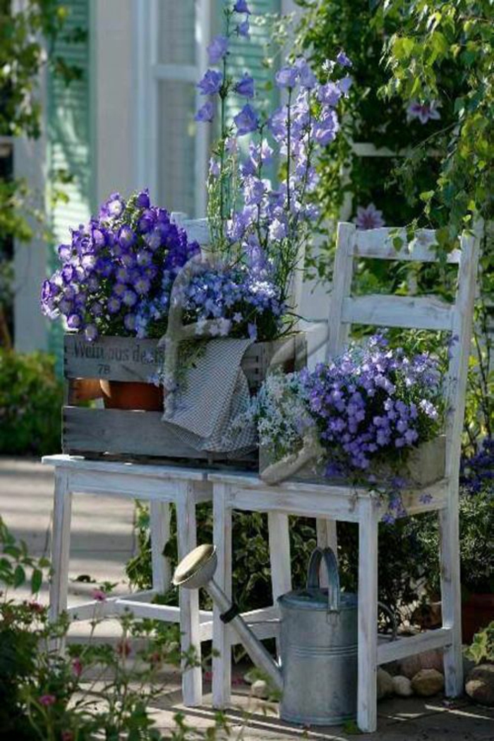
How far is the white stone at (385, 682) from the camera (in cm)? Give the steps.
Opposite edges: (381, 667), (381, 700)
Physical span: about 9.0 cm
Apparent span = 700 - 667 = 33 px
Focal length: about 3680 px
Depth = focal length * physical span / apparent span = 3680 * 9.0 / 33 = 1003.6 cm
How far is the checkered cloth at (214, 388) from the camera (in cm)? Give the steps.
Opposite edges: (213, 339), (213, 453)
Physical span: about 30.8 cm
Apparent span = 453 - 339 = 114 px
Depth = focal length * physical span / apparent span = 3680 * 30.8 / 114 = 994.2 cm
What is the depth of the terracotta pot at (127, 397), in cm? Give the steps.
Opposite edges: (101, 394), (163, 397)
Physical span: about 17.2 cm
Apparent span = sqrt((163 - 101)^2 + (397 - 394)^2) = 62 px
Depth = focal length * physical span / apparent span = 3680 * 17.2 / 62 = 1020.9 cm
